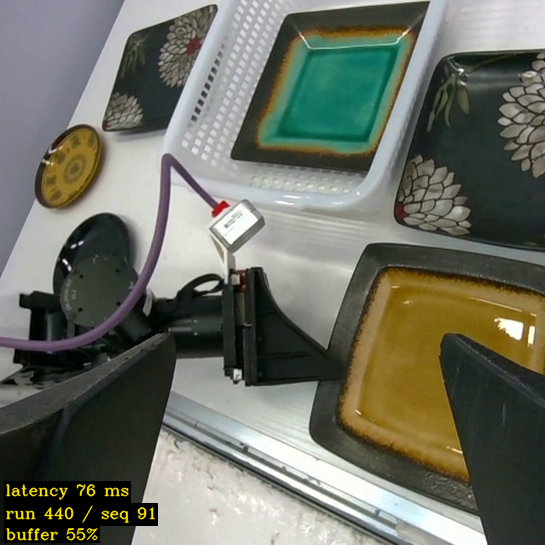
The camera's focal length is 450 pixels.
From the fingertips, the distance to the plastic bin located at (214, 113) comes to four hundred thirty-seven millimetres.
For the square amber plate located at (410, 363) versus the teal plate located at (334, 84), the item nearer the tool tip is the square amber plate.
